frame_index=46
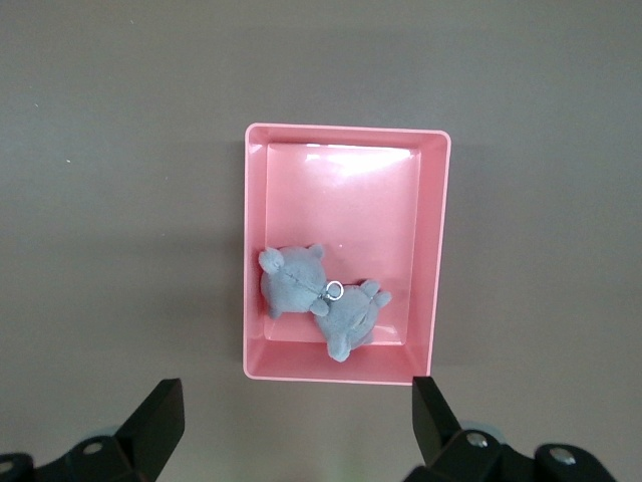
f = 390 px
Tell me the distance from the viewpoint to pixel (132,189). 56.2 cm
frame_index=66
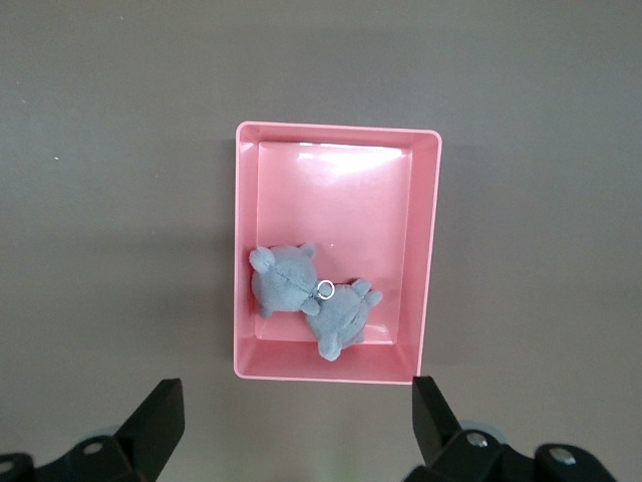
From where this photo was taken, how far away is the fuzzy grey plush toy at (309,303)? 52.5 cm
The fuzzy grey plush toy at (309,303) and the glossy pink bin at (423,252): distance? 16.5 cm
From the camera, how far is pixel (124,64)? 53.0 cm
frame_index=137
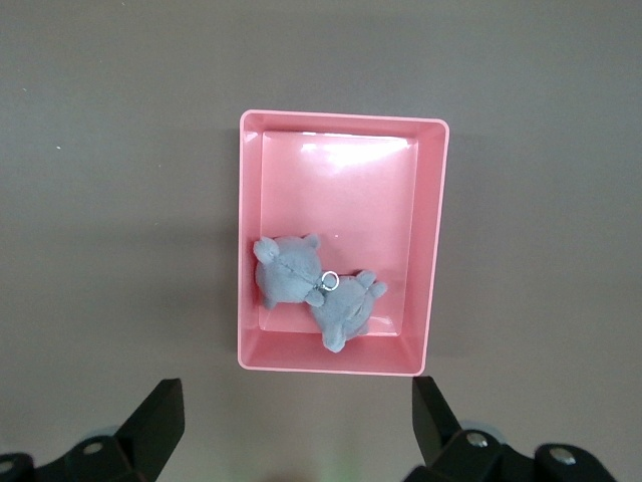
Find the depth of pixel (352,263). 57.4 cm
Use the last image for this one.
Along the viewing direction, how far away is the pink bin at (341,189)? 55.4 cm
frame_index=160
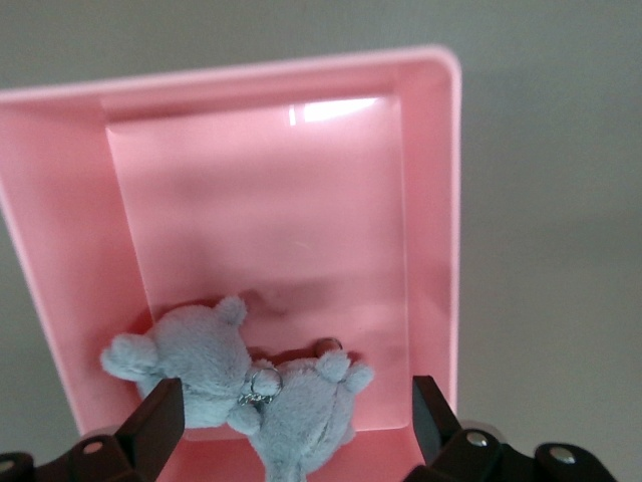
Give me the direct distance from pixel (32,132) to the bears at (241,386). 21.0 cm
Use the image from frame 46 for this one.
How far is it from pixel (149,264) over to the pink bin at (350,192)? 31.9 cm
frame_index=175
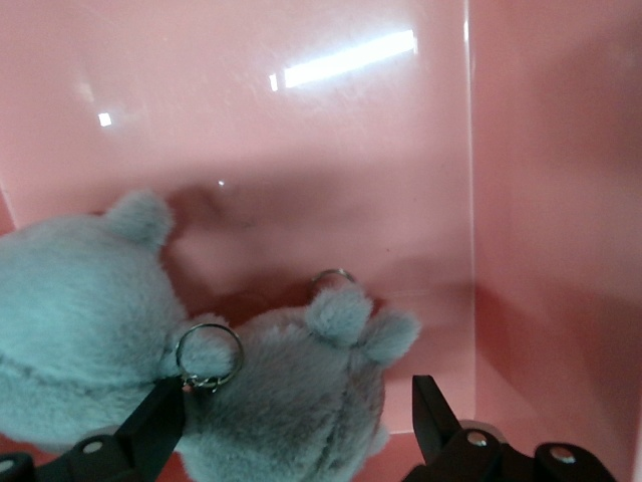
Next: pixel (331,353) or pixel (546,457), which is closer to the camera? Pixel (546,457)
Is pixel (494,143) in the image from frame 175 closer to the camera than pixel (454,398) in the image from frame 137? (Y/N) Y
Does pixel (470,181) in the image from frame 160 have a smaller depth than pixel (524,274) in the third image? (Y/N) Y
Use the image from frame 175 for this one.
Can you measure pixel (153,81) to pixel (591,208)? 16.8 cm
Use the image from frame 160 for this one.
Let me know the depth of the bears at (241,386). 28.5 cm
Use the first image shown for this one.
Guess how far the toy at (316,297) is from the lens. 52.5 cm
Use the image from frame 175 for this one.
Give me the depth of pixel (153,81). 16.4 cm
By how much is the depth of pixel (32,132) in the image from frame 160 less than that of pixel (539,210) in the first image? 33.8 cm
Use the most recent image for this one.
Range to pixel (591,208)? 10.5 cm
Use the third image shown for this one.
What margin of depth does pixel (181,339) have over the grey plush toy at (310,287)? 7.8 cm
